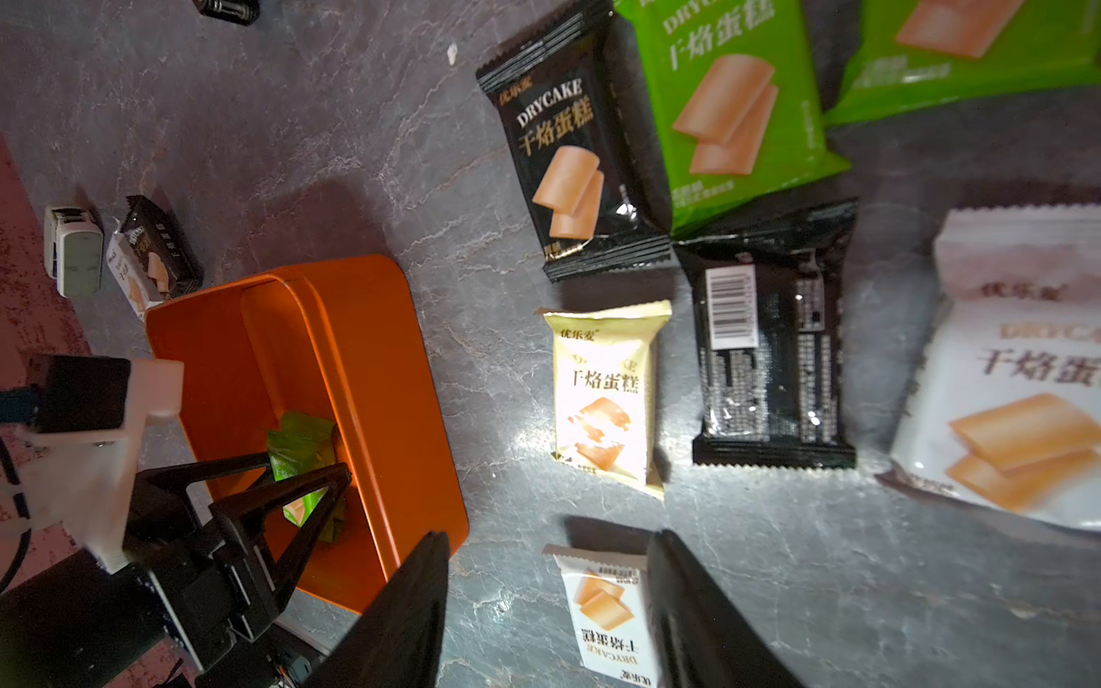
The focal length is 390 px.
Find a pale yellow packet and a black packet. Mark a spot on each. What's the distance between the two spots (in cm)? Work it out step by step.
Pale yellow packet: at (605, 342), depth ≈ 15.7 cm
Black packet: at (762, 273), depth ≈ 12.7 cm
Difference in the image plane ≈ 5.1 cm
Depth difference = 15.7 - 12.7 = 3.0 cm
Distance = sqrt(difference in the image plane^2 + depth difference^2) = sqrt(5.1^2 + 3.0^2) = 5.9 cm
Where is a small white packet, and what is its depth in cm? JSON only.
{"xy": [602, 577], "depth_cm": 19.1}
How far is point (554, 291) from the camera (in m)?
0.179
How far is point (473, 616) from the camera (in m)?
0.274
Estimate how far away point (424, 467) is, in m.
0.219
